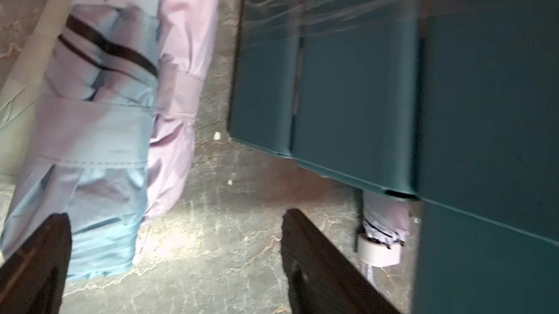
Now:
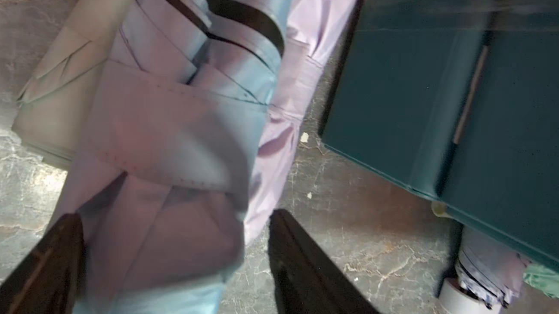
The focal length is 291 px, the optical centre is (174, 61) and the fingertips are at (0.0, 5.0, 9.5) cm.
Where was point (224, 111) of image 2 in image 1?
[116, 114]
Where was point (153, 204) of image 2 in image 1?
[73, 182]
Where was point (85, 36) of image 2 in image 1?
[23, 82]
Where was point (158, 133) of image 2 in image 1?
[73, 135]
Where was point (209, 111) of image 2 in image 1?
[105, 115]
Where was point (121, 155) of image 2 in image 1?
[50, 154]
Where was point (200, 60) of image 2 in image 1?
[98, 85]
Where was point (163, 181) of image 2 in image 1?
[79, 165]
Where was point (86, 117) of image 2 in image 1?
[29, 141]
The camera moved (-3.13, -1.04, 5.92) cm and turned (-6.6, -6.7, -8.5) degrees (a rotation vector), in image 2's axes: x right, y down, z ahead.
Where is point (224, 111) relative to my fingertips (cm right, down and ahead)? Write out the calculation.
Same point in image 1: (116, 114)
Lens distortion: small
With the camera's turn undone = (116, 114) rotated by (6.6, 6.7, 8.5) degrees = (147, 73)
Shift in x = 147 - 224 = -77 px
Pixels from centre = 147 - 174 = -27 px
Depth = (focal length · move right - pixels from centre · move ahead) / shift = (291 · (-3.13) - (-27) · 5.92) / (-77) = (-910.83 - (-159.84)) / (-77) = -750.99 / (-77) = 9.8 cm
Right of the camera = (x - centre x) · depth / focal length = (224 - 174) · 9.8 / 291 = 1.7 cm
Down from the camera = (y - centre y) · depth / focal length = (111 - 61) · 9.8 / 291 = 1.7 cm
Offset = (right, down, depth) - fingertips = (1.7, 1.7, 9.8) - (0.0, 5.0, 9.5) = (1.7, -3.3, 0.3) cm
Would the fingertips close on that exact spot? no
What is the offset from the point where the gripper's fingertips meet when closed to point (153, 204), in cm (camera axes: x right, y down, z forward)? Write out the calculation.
Same point in image 1: (73, 182)
Lens distortion: small
With the camera's turn undone = (73, 182) rotated by (6.6, 6.7, 8.5) degrees = (100, 129)
Shift in y = 129 - 204 = -75 px
Pixels from centre = 129 - 61 = 68 px
Depth = (focal length · move down - pixels from centre · move ahead) / shift = (291 · (-1.04) - 68 · 5.92) / (-75) = (-302.64 - 402.56) / (-75) = -705.2 / (-75) = 9.4 cm
Right of the camera ≈ -0.7 cm
Down from the camera ≈ 4.4 cm
Offset = (right, down, depth) - fingertips = (-0.7, 4.4, 9.4) - (0.0, 5.0, 9.5) = (-0.7, -0.6, -0.1) cm
Would the fingertips close on that exact spot? yes
